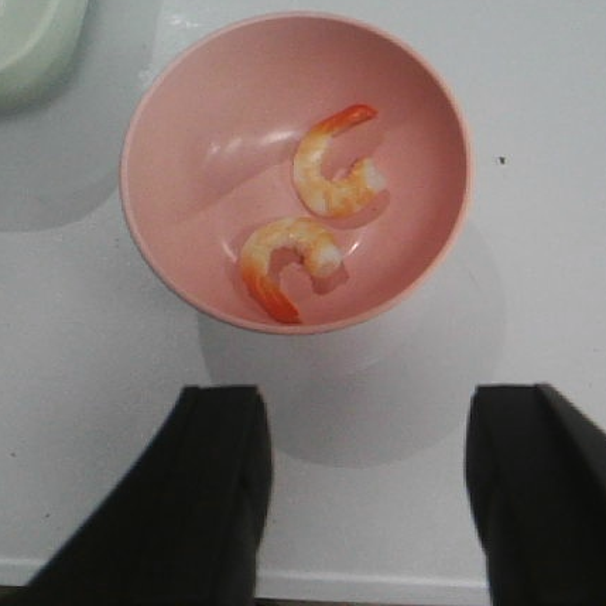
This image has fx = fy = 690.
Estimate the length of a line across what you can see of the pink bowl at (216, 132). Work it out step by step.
Physical span ~ 13.2 cm
Edges: (120, 173), (469, 173)
Span in the image = 469 - 120 = 349 px
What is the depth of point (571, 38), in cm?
35.5
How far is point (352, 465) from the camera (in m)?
0.289
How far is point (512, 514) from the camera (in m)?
0.085
